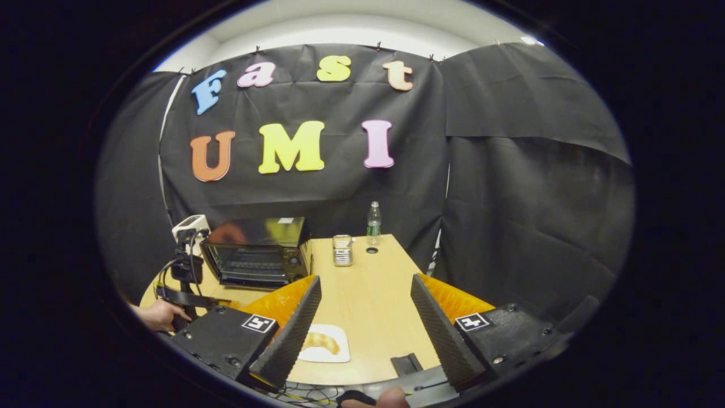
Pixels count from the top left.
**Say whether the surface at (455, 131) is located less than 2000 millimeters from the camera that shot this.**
Yes.

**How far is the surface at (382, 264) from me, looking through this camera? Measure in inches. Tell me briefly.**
The camera sees the surface at (382, 264) at a depth of 26.4 inches.

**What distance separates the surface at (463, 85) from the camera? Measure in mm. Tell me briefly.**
The estimated depth of the surface at (463, 85) from the camera is 732 millimeters.

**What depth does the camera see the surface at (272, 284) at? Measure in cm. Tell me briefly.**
The z-distance from the camera to the surface at (272, 284) is 49.0 centimeters.

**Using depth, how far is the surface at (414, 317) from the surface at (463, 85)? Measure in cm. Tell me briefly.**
From the surface at (414, 317) to the surface at (463, 85) it is 134.4 centimeters.

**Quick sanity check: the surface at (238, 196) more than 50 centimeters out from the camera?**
Yes.

